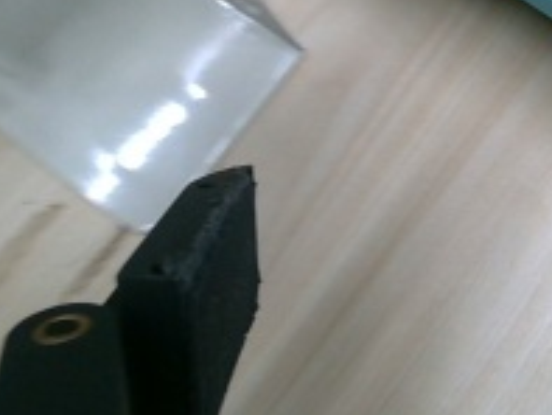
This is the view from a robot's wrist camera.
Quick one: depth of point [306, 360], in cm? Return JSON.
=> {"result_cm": 20}
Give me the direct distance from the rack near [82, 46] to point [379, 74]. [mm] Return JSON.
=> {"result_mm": 107}
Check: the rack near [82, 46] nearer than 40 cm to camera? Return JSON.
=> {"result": true}
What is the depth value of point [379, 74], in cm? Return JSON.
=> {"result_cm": 21}
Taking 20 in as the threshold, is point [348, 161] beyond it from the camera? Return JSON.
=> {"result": false}
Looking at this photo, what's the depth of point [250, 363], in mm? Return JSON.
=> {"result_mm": 198}
